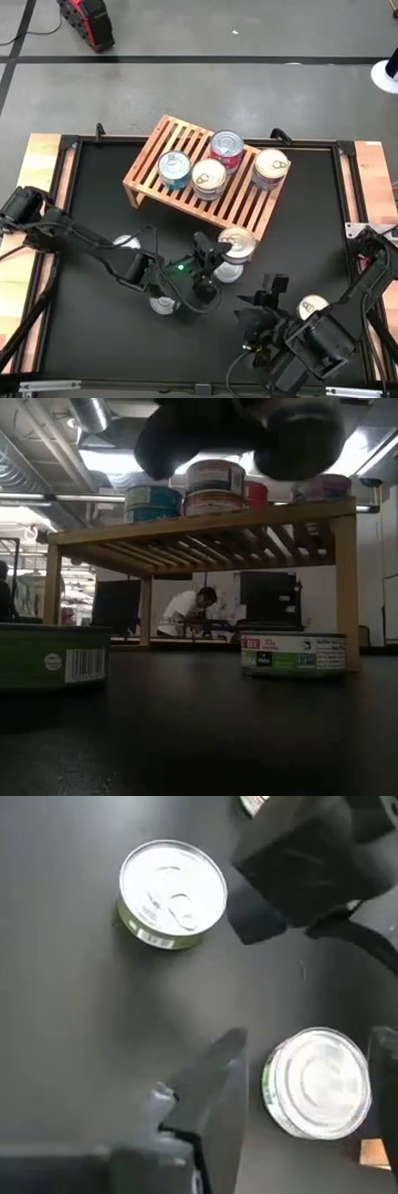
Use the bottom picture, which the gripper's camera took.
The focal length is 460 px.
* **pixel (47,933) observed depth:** 37.0 cm
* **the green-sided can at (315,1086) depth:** 34.7 cm
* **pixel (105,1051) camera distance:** 35.3 cm
